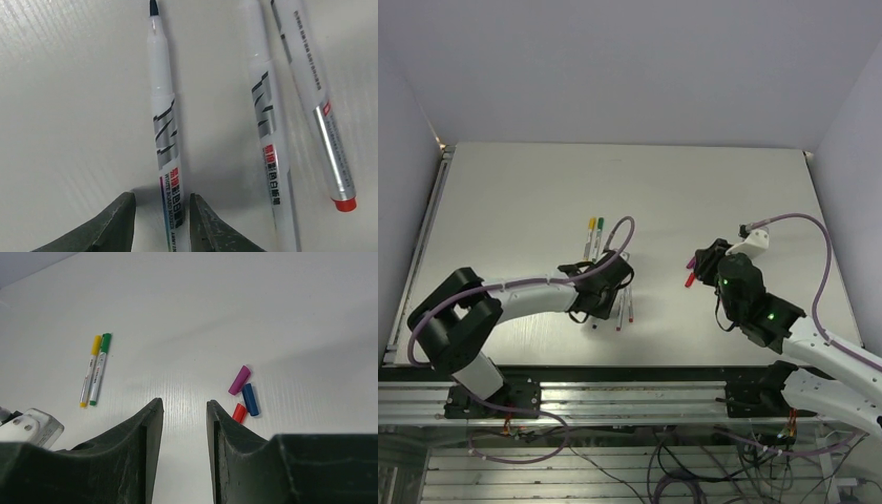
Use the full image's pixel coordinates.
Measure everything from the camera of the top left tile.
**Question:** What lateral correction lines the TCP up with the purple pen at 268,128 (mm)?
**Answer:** Roughly 37mm to the right for the purple pen at 268,128.

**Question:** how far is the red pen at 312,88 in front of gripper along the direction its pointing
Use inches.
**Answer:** 0.7in more.

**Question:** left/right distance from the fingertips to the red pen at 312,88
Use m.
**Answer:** 0.052m to the right, approximately.

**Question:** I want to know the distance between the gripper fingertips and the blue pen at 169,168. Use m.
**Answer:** Close to 0.021m.

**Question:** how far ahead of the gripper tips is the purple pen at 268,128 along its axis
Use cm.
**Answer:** 1.1cm more.

